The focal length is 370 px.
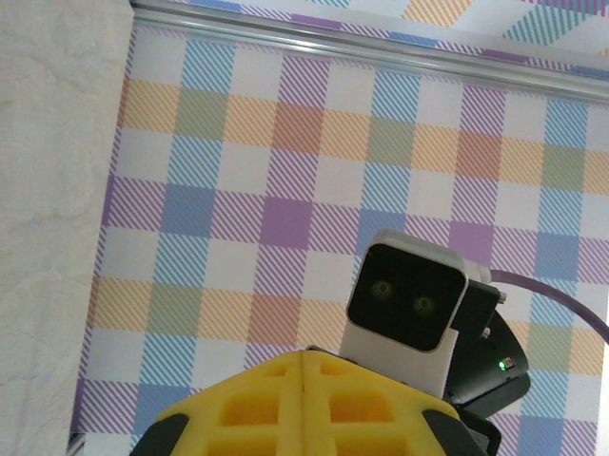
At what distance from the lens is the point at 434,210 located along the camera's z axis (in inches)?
27.68

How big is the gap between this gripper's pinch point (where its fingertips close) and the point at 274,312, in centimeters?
58.5

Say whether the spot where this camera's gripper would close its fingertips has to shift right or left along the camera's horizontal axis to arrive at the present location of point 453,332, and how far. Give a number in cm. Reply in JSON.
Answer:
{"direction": "right", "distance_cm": 6.4}

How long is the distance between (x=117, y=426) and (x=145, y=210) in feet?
1.214

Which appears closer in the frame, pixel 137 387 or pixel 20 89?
pixel 20 89

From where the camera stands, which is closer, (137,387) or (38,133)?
(38,133)

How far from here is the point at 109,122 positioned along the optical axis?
562 millimetres

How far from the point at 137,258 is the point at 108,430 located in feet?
0.965

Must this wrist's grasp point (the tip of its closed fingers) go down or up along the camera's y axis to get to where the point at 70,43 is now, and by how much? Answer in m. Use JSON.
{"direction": "up", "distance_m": 0.254}

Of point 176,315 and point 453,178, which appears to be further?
point 453,178

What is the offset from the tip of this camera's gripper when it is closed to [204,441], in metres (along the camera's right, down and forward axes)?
(-0.015, -0.003, -0.037)

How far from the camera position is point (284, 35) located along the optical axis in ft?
2.168

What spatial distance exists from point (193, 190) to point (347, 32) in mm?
393

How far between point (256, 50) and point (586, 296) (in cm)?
79.2

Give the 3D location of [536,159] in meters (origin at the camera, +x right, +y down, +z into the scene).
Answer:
(0.467, -0.138, 0.728)

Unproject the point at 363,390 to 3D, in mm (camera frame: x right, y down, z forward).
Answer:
(12, 31, 70)

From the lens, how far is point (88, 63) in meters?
0.480

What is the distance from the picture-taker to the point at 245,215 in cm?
66.6

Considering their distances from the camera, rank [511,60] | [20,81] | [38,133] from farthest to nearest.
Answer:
[511,60] → [38,133] → [20,81]

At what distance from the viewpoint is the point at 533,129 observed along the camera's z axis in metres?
0.730

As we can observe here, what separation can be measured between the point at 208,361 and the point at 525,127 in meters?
0.746

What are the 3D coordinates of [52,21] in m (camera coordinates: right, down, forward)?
(-0.264, -0.223, 0.396)

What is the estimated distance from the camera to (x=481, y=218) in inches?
28.01

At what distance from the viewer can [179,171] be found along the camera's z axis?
2.155 feet

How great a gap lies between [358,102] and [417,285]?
607mm

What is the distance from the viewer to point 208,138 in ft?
2.182

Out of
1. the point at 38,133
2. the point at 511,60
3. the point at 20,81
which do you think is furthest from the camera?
the point at 511,60
